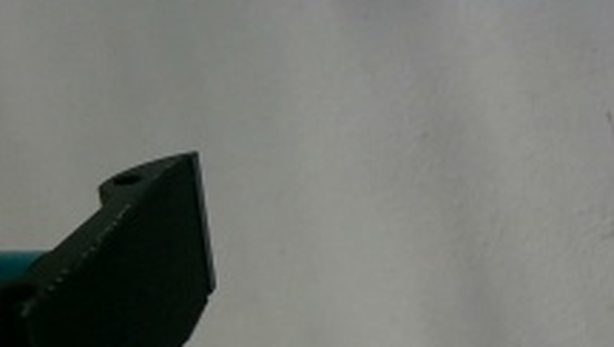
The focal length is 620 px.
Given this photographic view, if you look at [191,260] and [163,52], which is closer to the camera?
[191,260]

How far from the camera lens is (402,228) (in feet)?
0.76

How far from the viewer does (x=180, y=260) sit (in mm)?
98

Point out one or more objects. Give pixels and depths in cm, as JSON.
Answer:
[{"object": "white mat", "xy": [504, 152], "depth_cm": 22.3}]

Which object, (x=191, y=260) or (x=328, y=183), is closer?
(x=191, y=260)

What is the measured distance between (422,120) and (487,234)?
0.161 feet

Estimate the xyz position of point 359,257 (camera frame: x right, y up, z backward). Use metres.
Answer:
(0.020, -0.031, -0.233)

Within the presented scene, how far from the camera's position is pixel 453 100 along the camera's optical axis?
0.740 ft

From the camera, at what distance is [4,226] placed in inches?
10.02

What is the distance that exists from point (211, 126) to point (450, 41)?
0.312 ft

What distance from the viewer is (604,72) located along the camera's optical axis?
0.709 ft

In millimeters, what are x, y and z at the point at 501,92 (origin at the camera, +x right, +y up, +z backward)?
(73, 30, -223)

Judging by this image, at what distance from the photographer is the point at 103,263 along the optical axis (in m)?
0.08

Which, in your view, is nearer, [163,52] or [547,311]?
[547,311]

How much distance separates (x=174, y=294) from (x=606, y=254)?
17.9 cm

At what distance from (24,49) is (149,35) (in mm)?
47

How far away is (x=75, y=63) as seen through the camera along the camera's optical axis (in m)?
0.25

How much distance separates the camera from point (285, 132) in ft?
0.78
